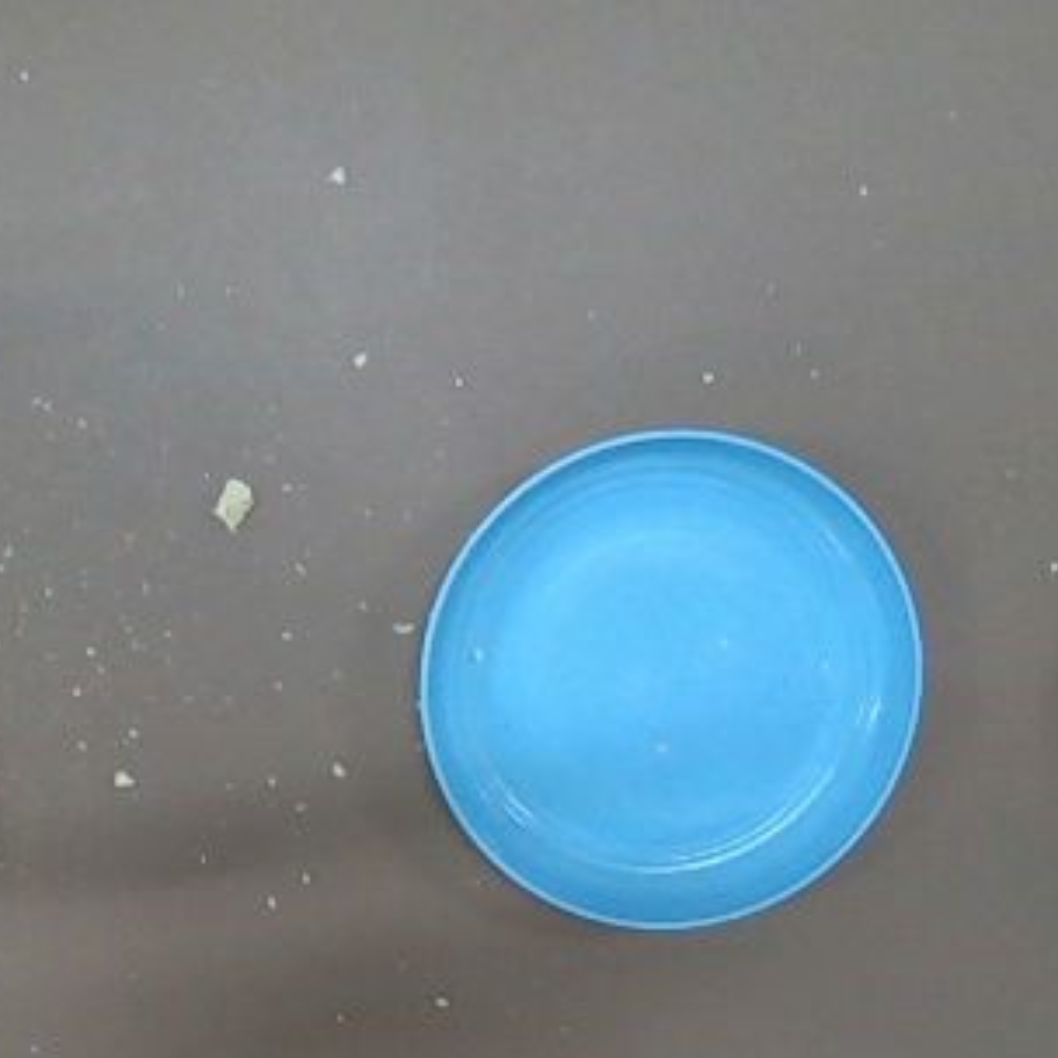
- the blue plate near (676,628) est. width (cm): 19.8
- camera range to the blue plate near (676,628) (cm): 54.6
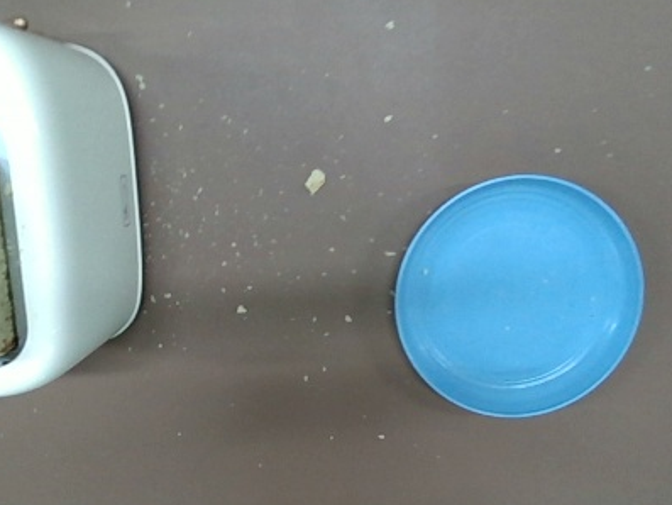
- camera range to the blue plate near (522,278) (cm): 53.9
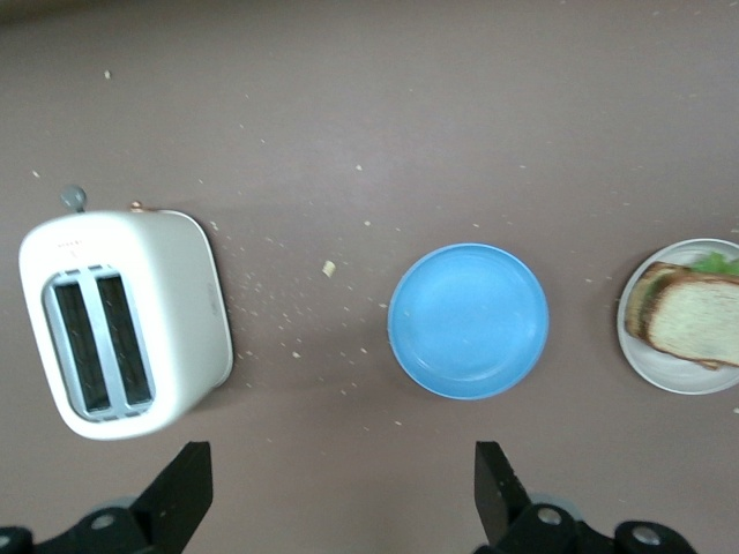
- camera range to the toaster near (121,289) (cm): 44.4
